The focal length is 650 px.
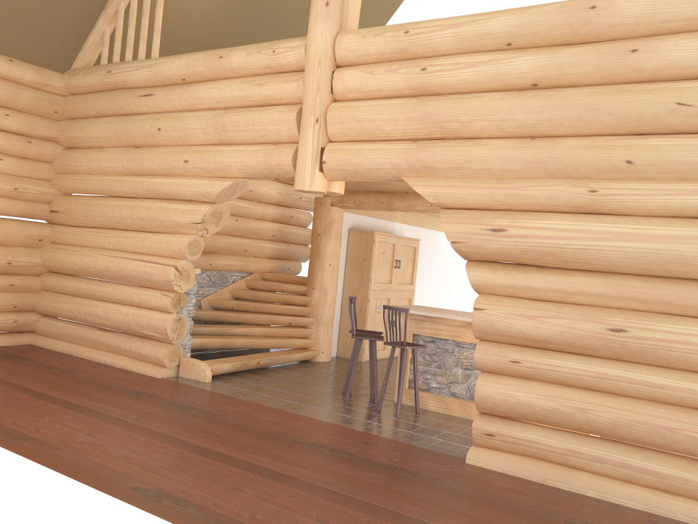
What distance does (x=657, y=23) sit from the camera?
573 centimetres

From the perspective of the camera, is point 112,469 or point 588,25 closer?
point 112,469

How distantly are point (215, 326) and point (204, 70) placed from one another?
159 inches

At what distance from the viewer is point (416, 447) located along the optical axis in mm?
6680

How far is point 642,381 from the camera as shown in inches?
219

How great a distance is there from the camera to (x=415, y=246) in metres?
13.3

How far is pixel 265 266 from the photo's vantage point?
481 inches

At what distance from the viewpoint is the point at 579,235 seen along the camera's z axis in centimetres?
584

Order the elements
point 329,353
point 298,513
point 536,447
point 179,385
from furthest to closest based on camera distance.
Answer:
point 329,353, point 179,385, point 536,447, point 298,513

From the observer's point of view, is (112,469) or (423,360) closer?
(112,469)

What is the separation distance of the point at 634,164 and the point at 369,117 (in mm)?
2829

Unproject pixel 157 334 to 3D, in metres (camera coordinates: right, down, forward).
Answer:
(-2.62, 0.99, 8.92)

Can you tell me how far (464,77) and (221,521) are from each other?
4.77 meters

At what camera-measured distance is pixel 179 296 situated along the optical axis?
8969 millimetres

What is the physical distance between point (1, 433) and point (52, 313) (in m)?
4.83

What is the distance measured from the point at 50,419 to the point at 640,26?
6.64 m

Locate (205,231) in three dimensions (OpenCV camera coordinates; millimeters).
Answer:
(-1964, -418, 8925)

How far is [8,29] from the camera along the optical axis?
9505mm

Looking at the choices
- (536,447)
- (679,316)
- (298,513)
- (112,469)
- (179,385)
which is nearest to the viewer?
(298,513)

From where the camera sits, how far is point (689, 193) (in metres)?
5.46

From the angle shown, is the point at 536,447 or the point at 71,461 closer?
the point at 71,461

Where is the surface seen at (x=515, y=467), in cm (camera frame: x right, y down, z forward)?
(154, 190, 605)

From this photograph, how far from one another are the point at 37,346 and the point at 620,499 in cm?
873
